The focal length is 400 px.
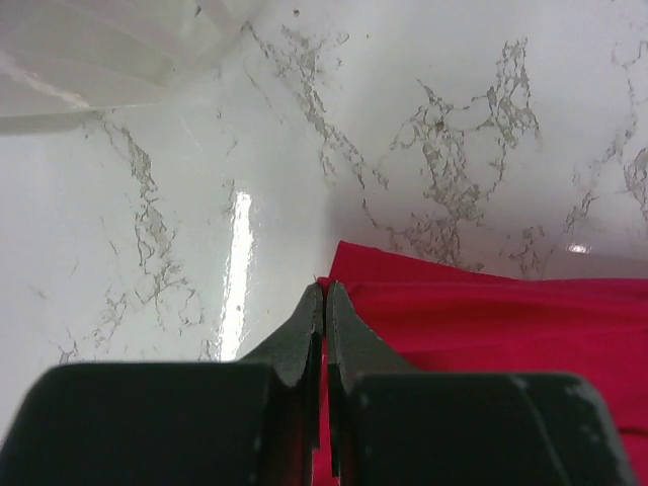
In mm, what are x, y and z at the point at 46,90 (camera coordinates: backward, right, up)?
(-189, -137, 74)

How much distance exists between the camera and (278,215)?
0.688 feet

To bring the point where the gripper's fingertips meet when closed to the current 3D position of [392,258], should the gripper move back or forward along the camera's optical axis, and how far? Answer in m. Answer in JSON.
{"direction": "forward", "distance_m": 0.065}

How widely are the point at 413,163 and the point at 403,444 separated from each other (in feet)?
0.621

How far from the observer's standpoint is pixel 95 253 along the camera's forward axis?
0.212 metres

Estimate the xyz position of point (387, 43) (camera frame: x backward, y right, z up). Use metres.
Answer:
(-0.195, 0.028, 0.100)

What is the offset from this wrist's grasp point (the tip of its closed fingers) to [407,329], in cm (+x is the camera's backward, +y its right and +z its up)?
(-6.2, 4.3, -2.6)

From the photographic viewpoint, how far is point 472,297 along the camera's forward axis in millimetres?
207

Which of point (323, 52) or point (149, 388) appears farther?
point (323, 52)

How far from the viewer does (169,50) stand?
191 mm

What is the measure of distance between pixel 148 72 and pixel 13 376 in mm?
187

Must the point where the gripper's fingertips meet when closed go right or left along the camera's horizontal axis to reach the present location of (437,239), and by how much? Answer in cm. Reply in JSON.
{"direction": "right", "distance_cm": 6.0}

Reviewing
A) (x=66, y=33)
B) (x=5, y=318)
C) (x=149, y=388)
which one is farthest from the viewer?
(x=5, y=318)

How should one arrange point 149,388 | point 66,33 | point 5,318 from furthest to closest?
point 5,318 → point 66,33 → point 149,388

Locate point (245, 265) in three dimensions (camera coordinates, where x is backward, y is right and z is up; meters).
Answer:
(-0.214, -0.045, -0.011)

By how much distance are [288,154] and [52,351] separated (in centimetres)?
17.4

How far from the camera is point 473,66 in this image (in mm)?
197

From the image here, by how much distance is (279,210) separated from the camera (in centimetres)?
20.9

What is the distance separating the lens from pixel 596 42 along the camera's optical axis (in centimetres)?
19.6

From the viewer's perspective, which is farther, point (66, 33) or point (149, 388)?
point (66, 33)

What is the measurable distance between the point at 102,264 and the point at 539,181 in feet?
0.781

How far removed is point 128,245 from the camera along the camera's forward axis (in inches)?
8.32

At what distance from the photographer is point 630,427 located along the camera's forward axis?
0.766ft

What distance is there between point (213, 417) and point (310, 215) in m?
0.182

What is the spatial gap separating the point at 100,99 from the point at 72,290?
10.3 centimetres

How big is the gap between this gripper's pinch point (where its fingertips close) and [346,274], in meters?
0.066

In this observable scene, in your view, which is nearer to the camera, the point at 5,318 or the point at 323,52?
the point at 323,52
